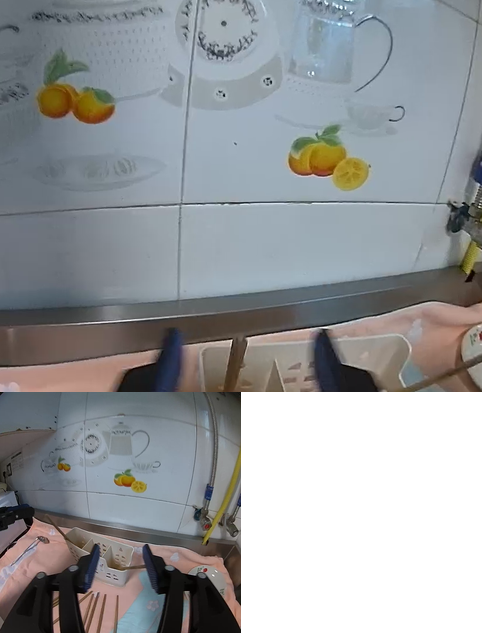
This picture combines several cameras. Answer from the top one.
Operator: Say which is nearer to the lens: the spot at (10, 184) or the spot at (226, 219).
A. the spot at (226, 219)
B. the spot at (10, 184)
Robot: B. the spot at (10, 184)
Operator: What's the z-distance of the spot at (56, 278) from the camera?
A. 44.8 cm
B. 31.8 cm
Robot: B. 31.8 cm
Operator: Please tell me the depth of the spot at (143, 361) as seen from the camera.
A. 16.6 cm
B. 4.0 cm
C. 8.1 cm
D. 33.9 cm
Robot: D. 33.9 cm
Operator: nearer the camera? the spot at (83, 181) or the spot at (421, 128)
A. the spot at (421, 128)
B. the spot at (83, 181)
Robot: B. the spot at (83, 181)
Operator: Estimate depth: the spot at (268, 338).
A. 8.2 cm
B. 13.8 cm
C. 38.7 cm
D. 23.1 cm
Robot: C. 38.7 cm
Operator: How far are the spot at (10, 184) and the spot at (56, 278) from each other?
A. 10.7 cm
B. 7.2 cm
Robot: A. 10.7 cm
